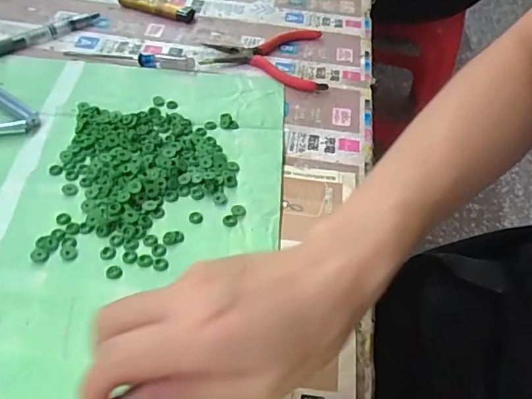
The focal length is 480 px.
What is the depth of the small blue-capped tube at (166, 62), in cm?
43.6
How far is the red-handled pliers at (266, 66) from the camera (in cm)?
46.1
